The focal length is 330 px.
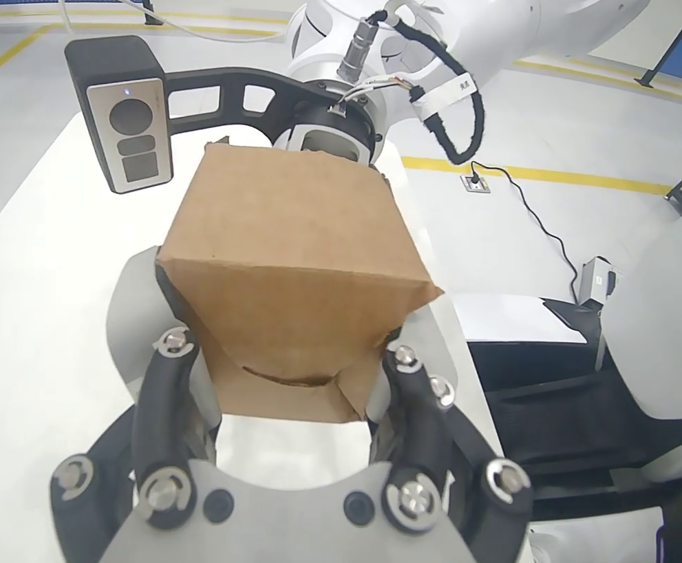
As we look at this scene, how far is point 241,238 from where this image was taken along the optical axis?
0.090 metres

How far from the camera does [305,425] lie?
309mm

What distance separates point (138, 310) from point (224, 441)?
0.244m

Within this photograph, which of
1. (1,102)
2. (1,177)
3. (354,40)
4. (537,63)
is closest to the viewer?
(354,40)

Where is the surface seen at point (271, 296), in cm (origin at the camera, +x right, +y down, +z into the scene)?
(-1.9, 0.4, 9.1)

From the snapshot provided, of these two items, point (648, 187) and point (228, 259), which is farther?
point (648, 187)

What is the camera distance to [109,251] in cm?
36.4

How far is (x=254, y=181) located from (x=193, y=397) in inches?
2.84

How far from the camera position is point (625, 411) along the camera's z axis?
0.623 meters

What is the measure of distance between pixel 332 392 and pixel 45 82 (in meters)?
2.546

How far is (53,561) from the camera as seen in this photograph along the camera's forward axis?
0.651ft

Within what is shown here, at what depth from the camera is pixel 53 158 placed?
43.3 centimetres

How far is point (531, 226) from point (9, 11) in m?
3.978

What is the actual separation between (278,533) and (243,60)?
8.507 feet

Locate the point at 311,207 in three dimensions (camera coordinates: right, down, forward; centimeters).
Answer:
(-0.9, -2.4, 10.5)

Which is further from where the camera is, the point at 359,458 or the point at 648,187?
the point at 648,187

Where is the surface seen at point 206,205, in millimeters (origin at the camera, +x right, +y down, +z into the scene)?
(-42, -24, 98)

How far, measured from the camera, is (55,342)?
0.947 ft

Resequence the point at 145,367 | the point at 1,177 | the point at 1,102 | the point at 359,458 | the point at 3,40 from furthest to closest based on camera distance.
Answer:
the point at 3,40, the point at 1,102, the point at 1,177, the point at 359,458, the point at 145,367

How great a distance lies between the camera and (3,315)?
0.943 feet

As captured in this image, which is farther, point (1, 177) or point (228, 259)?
point (1, 177)

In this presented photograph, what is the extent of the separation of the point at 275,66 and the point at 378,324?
2.484m

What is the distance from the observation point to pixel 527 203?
5.502 ft
